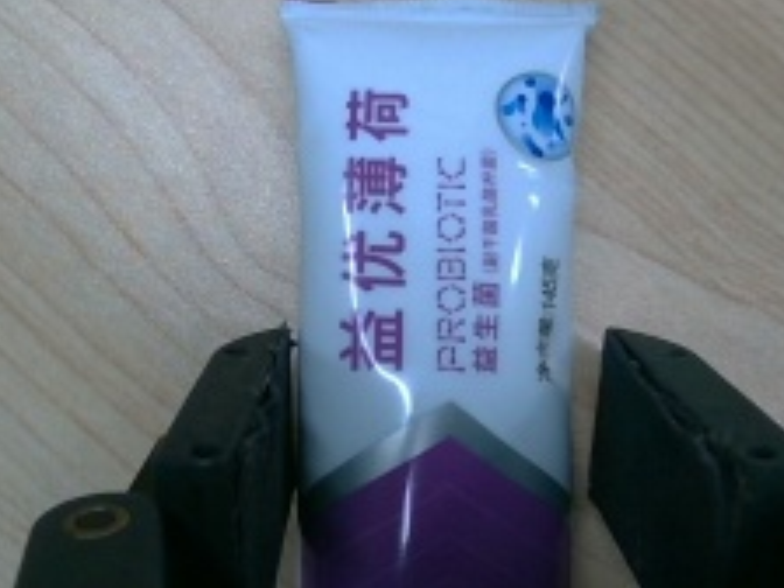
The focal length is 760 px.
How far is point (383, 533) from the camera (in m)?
0.089
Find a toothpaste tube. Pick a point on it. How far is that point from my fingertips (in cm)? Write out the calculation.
Where the fingertips would meet: pixel (440, 383), depth ≈ 11.2 cm
Toothpaste tube: pixel (435, 376), depth ≈ 9.3 cm
Ahead = object depth − fingertip depth = 9.3 − 11.2 = -1.9 cm
Right of the fingertips ≈ -0.2 cm
Down from the fingertips ≈ -0.2 cm
Straight-line distance = √(ahead² + right² + down²) = √((-1.9)² + (-0.2)² + (-0.2)²) = 1.9 cm
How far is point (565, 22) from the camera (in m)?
0.109
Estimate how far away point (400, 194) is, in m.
0.098
